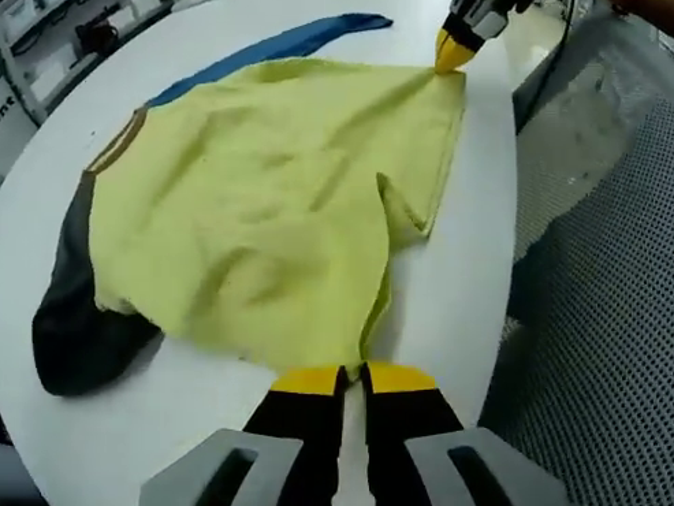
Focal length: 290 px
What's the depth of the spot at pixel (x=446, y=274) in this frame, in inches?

6.9 inches

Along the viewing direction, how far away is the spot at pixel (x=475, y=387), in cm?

14.4 centimeters

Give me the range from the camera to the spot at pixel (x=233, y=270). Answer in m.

0.170 meters

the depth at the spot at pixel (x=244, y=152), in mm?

234 millimeters

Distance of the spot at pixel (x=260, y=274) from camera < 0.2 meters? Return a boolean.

true

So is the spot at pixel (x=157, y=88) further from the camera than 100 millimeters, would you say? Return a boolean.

true

